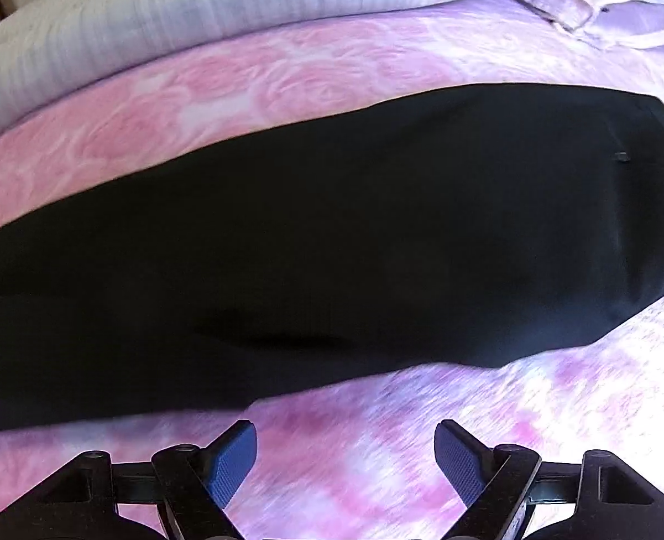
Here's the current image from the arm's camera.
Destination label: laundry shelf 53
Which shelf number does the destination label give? The label gives laundry shelf 53.
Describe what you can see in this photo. A long black piece of cloth, possibly a garment, lies across a pink and lavender surface with a rose-like pattern. A pale, striped, padded-looking item runs along the top left, and something light with a strap is at the top right. Two dark gripper fingers with bluish pads reach in from the bottom corners.
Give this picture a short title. Black cloth on a pink floral spread
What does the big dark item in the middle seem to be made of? Fabric
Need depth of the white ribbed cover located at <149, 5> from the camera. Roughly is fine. 42cm
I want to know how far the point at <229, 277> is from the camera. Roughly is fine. 24cm
